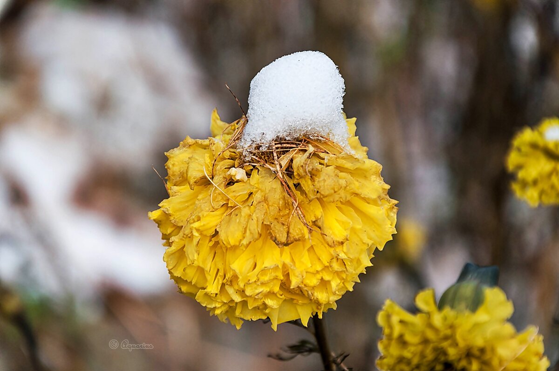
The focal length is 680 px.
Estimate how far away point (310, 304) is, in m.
0.181
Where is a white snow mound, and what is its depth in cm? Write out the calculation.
Position in the image: (296, 100)
Edges: (242, 133), (343, 79)
Span in the image = sqrt((343 - 242)^2 + (133 - 79)^2) = 115 px
Actual span: about 3.2 cm
Distance from the camera = focal length * actual span / span in the image = 680 * 3.2 / 115 = 18.9 cm
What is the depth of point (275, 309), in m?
0.182
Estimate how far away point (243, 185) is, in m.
0.184
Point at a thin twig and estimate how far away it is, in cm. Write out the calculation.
Position in the image: (219, 188)
Edges: (201, 166), (239, 206)
Span in the image = sqrt((239 - 201)^2 + (206 - 166)^2) = 55 px
Actual span: about 1.5 cm
Distance from the camera = focal length * actual span / span in the image = 680 * 1.5 / 55 = 18.5 cm
